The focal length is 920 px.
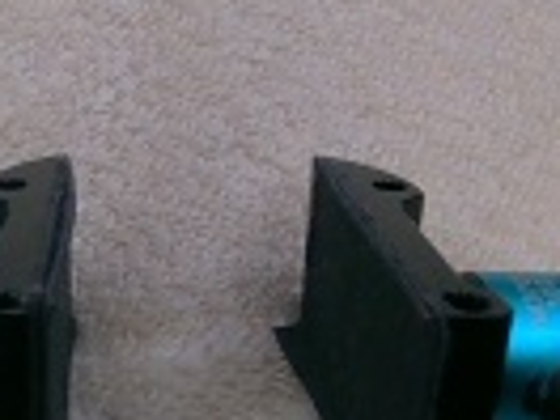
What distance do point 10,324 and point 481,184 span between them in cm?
6.6

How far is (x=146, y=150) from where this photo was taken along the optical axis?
4.77 inches

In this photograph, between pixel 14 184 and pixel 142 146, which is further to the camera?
pixel 142 146

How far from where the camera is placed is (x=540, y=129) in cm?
13.5

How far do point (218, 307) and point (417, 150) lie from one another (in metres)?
0.03

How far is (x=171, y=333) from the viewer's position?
0.366 feet

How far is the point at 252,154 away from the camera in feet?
0.41

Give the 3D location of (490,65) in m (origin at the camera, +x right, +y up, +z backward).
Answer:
(0.029, 0.020, -0.138)

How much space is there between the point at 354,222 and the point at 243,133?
42 millimetres

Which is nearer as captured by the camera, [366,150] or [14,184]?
[14,184]

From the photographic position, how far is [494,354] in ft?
0.24

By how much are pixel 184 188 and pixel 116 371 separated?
2.6 centimetres

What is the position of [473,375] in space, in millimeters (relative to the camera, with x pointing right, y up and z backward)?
(14, -13, -74)

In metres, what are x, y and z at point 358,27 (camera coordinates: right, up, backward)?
(0.011, 0.026, -0.136)

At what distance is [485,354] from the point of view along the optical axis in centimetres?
7.4

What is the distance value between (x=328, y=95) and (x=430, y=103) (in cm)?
1.4

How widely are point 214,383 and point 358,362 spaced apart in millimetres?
30

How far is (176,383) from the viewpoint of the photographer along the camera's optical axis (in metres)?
0.11

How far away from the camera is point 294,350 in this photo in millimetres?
114

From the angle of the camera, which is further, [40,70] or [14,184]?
[40,70]

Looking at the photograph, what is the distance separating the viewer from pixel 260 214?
0.396ft
